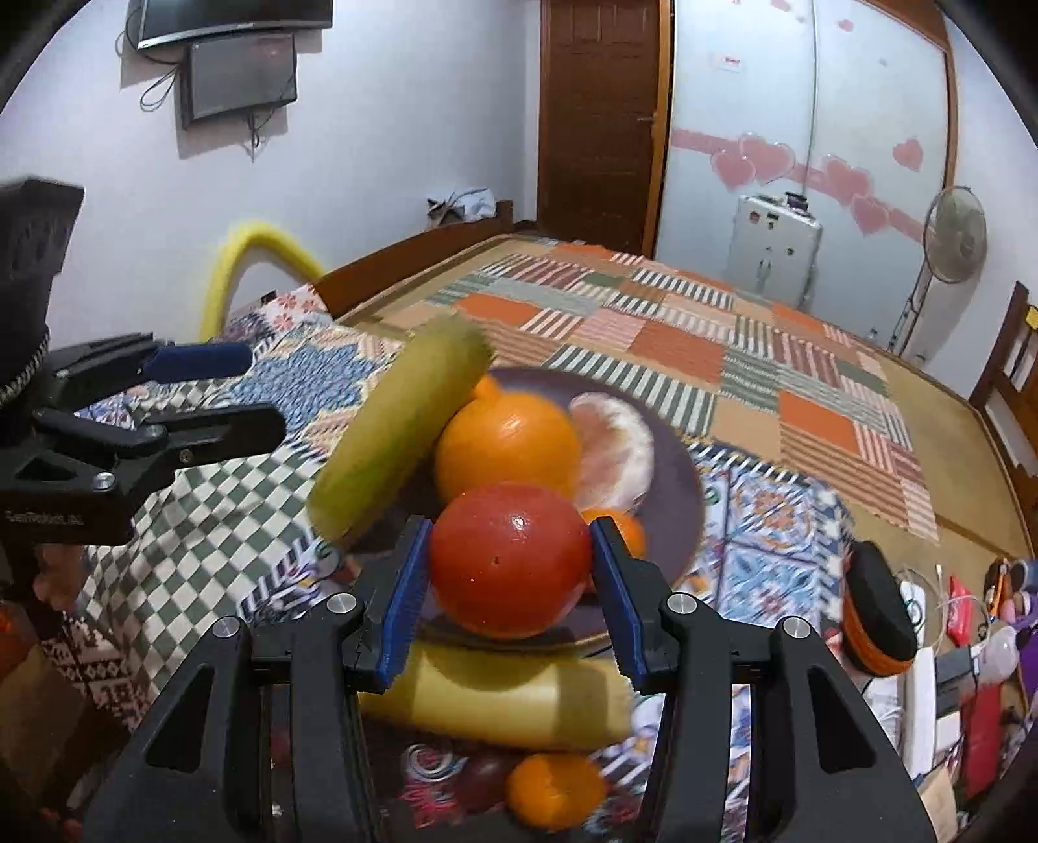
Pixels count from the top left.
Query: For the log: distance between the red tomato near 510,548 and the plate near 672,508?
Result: 12.5 centimetres
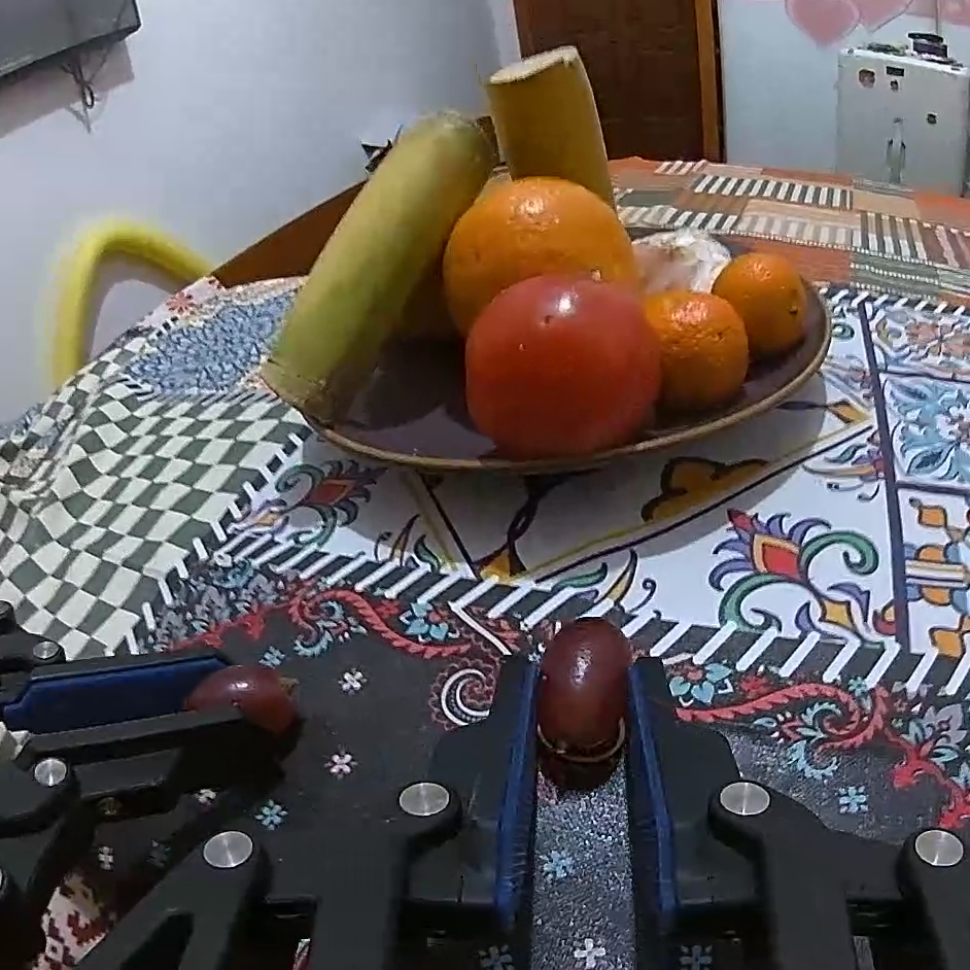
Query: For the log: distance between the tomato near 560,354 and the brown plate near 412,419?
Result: 8.3 centimetres
